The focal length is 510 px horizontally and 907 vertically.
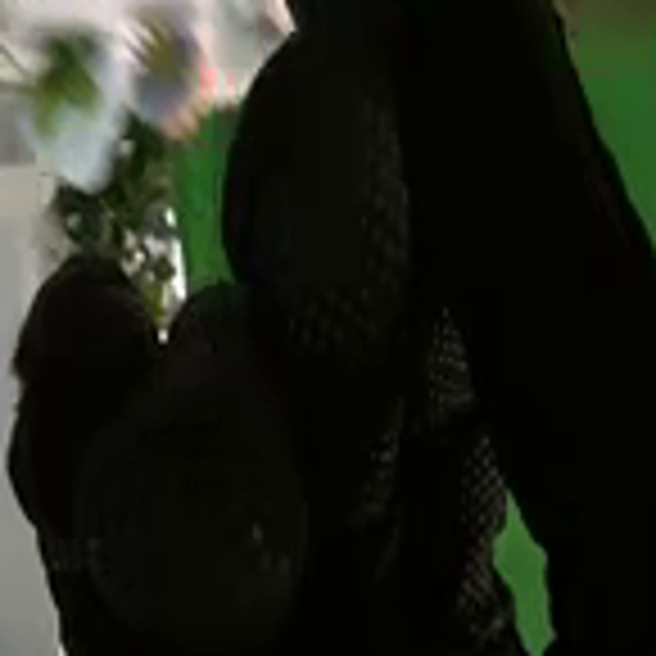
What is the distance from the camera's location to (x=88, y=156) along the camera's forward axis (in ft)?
0.821

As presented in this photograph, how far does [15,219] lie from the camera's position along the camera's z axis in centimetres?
249.9

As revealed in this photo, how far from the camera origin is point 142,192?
8.703 feet

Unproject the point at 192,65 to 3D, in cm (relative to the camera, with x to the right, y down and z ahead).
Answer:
(-6.4, -6.9, 23.9)

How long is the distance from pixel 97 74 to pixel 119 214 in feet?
8.699

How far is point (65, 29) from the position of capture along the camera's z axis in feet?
0.782

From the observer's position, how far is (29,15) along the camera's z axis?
22.8 cm

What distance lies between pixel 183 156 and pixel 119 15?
1.274m

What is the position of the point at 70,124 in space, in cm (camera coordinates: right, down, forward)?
(-12.6, -5.6, 24.2)

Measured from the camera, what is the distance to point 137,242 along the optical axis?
8.816 feet

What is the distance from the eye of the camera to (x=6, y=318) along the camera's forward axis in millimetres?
2603

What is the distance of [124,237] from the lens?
106.04 inches

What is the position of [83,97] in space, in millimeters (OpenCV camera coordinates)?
(-120, -63, 243)

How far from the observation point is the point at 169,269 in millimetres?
2691
